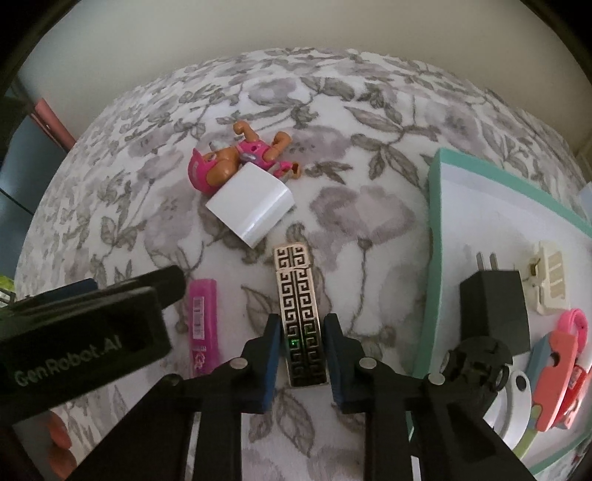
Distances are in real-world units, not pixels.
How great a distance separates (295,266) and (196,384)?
0.078 m

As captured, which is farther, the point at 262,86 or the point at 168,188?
the point at 262,86

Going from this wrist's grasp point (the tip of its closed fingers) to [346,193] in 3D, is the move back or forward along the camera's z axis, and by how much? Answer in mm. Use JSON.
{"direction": "forward", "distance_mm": 20}

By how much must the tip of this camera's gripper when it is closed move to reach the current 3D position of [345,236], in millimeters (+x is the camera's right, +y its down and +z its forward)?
(27, -52, 10)

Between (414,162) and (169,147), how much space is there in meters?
0.245

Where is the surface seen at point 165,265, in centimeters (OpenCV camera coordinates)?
(-10.0, 0.3, 15.0)

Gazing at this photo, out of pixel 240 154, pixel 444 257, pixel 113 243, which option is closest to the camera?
pixel 444 257

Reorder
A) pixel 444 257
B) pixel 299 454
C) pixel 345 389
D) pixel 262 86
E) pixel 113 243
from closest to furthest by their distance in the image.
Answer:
1. pixel 345 389
2. pixel 299 454
3. pixel 444 257
4. pixel 113 243
5. pixel 262 86

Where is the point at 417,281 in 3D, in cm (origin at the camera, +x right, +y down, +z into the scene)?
(7.0, 1.2, 12.3)

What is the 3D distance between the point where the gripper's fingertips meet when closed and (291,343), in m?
0.022

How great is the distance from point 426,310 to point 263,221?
0.105 metres

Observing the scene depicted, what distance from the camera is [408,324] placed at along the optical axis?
11.6 cm

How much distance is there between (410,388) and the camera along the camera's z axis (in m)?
0.064

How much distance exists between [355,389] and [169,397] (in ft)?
0.208

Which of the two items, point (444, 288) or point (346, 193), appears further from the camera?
point (346, 193)

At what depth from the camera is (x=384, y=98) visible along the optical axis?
17.5 cm

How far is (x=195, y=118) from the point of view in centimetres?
20.4

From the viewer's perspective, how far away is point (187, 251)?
151 mm

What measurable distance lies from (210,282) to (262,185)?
0.220 ft

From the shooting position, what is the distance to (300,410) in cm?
10.8

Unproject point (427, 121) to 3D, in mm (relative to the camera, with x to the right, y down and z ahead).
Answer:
(125, -136, 166)

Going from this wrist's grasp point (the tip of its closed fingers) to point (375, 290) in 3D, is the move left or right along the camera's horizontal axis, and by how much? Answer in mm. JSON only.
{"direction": "right", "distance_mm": 42}

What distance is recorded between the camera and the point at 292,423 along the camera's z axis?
0.105 meters

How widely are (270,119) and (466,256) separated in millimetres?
203

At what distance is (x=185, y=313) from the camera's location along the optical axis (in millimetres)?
136

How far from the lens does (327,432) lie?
0.101 meters
